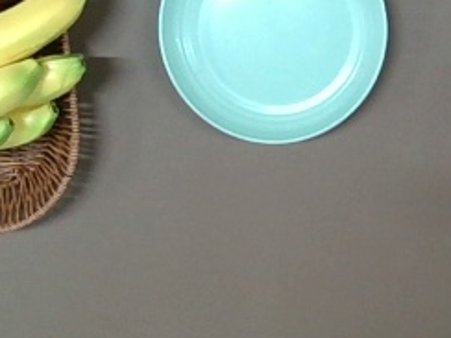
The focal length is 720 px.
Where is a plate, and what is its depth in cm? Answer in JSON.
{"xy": [272, 28], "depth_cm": 63.8}
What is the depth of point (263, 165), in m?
0.666
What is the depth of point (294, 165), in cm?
66.5
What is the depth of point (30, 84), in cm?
58.0
